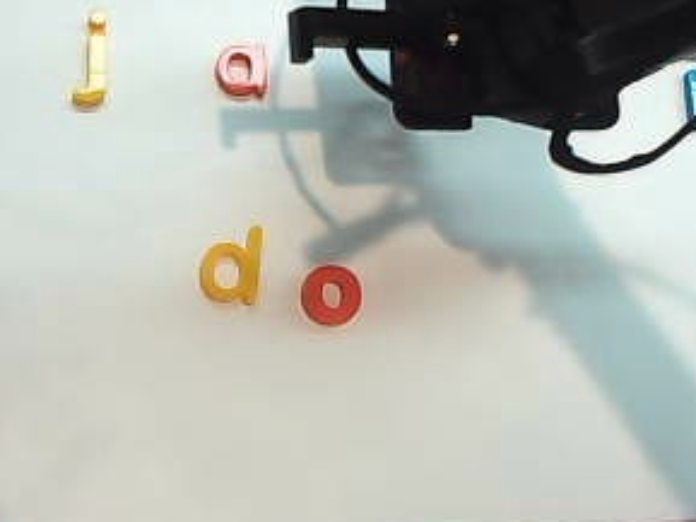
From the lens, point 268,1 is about 485 mm away.
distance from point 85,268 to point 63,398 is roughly 49 mm
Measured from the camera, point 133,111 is 453 mm away.
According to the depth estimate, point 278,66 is 476 mm from the camera.
